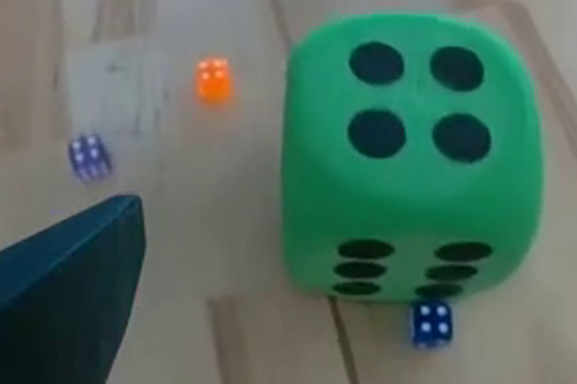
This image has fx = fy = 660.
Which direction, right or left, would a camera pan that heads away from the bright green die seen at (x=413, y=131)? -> Left.
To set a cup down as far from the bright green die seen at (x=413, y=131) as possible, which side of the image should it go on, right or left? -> Left.
